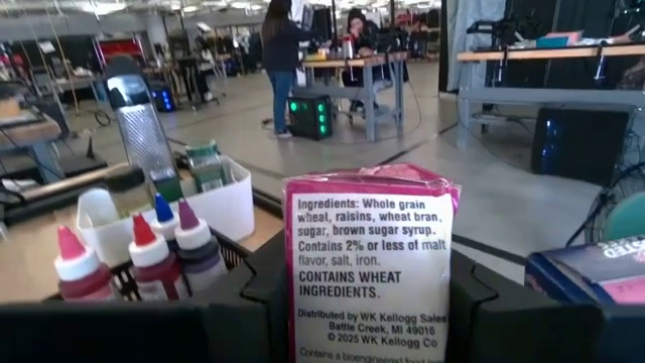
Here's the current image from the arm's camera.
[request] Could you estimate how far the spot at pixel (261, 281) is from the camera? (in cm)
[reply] Approx. 6.6 cm.
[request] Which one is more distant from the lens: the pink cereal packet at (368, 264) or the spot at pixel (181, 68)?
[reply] The spot at pixel (181, 68).
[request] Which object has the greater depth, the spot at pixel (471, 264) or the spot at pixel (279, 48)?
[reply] The spot at pixel (279, 48).
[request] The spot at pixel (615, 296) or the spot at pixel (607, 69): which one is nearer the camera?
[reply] The spot at pixel (615, 296).
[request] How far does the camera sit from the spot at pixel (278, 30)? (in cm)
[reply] Approx. 346.9 cm.
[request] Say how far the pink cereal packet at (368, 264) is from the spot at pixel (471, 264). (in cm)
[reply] Approx. 2.4 cm.
